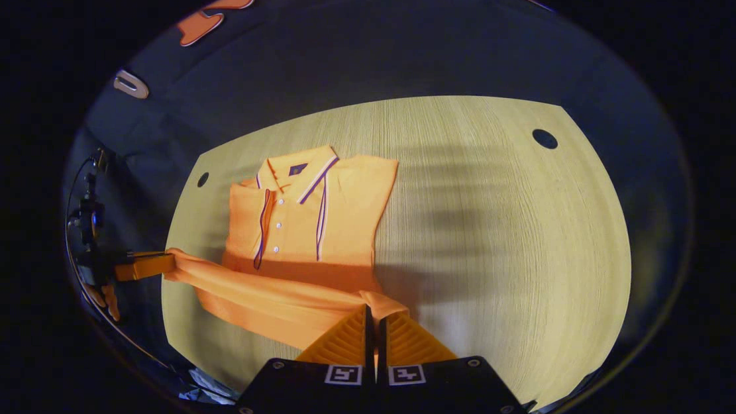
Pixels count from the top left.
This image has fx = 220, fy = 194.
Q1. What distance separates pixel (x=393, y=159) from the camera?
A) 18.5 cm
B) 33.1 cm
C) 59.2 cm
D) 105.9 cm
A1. B

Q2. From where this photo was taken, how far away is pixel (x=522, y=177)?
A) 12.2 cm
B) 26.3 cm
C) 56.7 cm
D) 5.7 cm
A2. B

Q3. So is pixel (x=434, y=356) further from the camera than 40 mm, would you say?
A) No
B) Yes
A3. B

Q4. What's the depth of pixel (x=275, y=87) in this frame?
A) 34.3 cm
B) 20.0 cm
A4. A

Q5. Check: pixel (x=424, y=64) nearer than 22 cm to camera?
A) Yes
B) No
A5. B

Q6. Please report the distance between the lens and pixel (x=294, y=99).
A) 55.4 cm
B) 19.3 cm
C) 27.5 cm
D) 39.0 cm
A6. D

